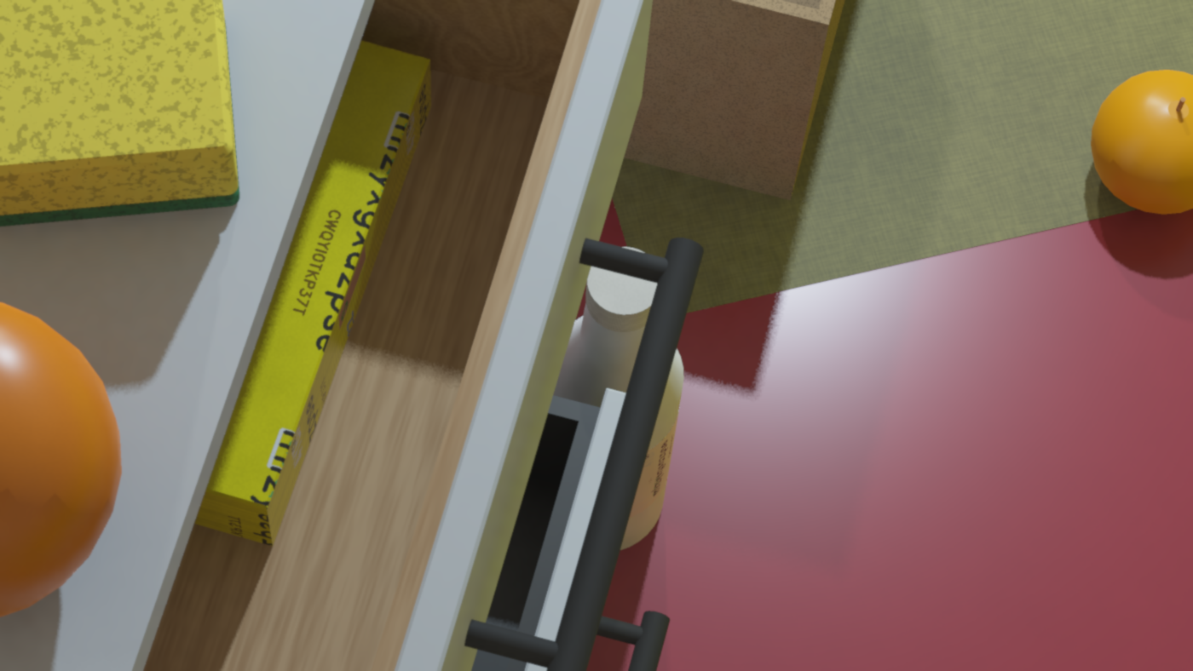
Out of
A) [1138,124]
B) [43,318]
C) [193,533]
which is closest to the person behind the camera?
[43,318]

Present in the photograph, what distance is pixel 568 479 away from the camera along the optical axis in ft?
3.99

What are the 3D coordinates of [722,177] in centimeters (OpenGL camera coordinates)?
(6.2, 7.8, -149.6)

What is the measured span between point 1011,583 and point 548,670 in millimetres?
593

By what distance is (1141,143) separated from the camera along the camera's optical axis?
4.768ft

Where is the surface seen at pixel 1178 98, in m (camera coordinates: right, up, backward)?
(0.278, 0.113, -1.457)

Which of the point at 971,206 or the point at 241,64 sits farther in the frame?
the point at 971,206

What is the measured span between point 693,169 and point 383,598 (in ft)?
1.99

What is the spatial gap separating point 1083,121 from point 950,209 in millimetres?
86

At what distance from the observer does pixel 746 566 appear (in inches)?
55.83

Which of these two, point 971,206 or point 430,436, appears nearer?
point 430,436

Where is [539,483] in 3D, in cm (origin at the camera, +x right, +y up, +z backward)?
(-2.4, -6.3, -129.4)

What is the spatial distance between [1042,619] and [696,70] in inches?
11.84

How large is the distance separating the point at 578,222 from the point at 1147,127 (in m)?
0.63

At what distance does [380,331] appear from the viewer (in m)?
0.96

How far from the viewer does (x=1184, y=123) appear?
1.45 m

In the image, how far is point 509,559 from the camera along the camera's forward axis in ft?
4.20

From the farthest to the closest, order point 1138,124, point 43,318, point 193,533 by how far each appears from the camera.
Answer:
point 1138,124 → point 193,533 → point 43,318

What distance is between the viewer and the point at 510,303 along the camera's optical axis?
865 millimetres

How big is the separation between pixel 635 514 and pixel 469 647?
515mm

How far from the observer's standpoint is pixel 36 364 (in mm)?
757

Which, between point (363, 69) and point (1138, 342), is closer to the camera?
point (363, 69)

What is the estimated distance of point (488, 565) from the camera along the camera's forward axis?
0.88m
